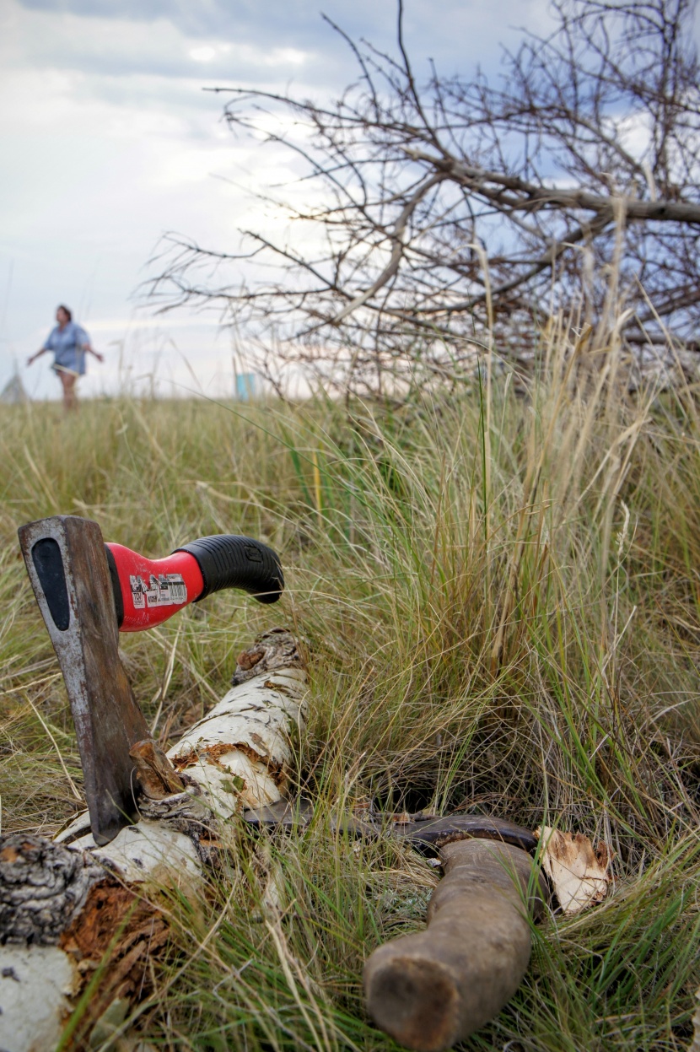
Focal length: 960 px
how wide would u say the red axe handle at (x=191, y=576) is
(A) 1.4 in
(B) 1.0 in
A
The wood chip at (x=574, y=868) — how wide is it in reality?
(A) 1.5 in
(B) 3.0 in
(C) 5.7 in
A
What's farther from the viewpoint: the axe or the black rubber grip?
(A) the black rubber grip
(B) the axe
A
